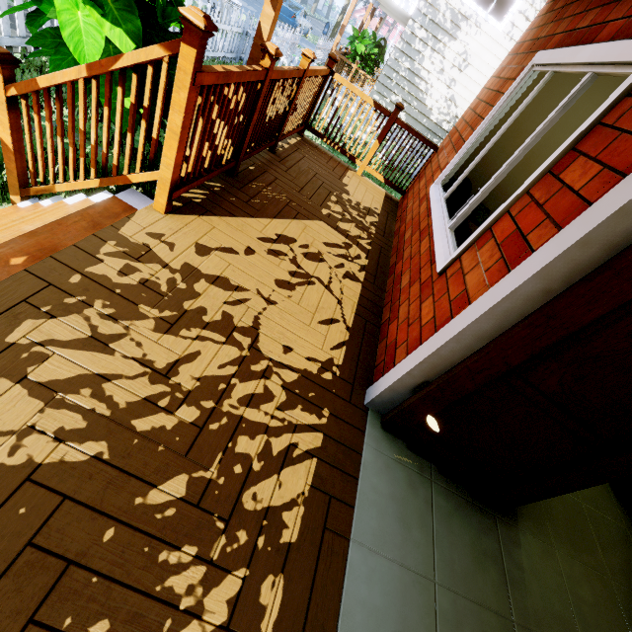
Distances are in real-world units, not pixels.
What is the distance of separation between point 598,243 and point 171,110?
220 cm

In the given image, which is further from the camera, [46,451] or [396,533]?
[396,533]

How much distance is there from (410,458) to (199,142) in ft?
8.29

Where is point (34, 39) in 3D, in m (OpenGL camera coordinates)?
(-2.11, 2.07, -2.37)

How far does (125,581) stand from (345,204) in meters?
3.89

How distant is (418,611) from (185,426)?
135 centimetres

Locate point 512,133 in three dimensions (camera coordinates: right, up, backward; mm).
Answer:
(2678, 2489, -4316)

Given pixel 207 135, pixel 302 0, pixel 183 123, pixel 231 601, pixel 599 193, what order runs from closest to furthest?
pixel 231 601
pixel 599 193
pixel 183 123
pixel 207 135
pixel 302 0

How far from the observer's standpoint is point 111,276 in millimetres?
1755

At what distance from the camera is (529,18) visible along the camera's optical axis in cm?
910

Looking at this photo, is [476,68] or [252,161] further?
[476,68]

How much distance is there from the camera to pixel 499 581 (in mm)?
1721

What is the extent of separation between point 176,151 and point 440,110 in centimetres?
1194

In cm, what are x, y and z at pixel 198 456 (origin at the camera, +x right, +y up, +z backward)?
(-52, -62, -140)

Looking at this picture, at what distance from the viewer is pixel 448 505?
73.9 inches

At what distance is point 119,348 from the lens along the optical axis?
1.53 meters

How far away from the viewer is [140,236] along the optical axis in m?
2.04

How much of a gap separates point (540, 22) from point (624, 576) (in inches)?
201

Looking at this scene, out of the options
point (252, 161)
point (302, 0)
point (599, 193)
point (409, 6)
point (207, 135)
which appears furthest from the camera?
point (302, 0)

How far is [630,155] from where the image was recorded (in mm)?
1215

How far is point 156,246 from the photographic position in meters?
2.06

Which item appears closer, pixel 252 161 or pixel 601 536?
pixel 601 536

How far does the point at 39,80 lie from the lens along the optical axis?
1931mm
